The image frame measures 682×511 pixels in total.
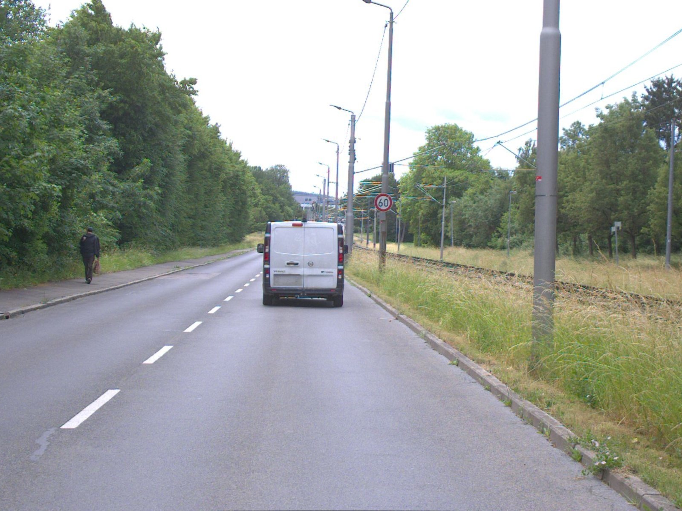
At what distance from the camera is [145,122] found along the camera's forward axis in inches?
2940

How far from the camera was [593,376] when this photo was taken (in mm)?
13002

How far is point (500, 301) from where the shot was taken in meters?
19.7

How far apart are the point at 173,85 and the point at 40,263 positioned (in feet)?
134

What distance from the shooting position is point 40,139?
3916cm

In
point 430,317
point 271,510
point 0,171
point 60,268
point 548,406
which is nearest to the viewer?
point 271,510

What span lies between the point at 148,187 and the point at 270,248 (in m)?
31.3

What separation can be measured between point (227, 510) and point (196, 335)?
13.7 m

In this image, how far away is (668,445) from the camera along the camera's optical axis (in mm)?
10099

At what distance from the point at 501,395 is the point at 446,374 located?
7.07ft

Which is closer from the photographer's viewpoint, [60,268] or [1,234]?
[1,234]

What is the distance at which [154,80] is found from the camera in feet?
242

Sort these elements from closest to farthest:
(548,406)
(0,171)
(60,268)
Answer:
(548,406) < (0,171) < (60,268)

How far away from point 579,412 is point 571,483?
2.69 m

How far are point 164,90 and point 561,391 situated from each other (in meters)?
65.1

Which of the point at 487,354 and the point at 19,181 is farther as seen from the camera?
the point at 19,181

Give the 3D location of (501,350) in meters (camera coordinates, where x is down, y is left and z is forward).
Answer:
(1.23, -2.09, 18.97)

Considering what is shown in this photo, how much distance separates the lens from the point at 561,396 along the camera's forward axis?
13.0 m

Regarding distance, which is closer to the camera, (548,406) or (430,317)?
(548,406)

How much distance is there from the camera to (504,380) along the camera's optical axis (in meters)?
15.0

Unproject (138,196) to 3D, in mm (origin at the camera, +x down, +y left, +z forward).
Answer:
(-2667, 9257, 66615)

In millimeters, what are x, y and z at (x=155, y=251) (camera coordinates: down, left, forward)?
(-171, 8463, 66589)

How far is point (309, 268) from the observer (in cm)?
3221
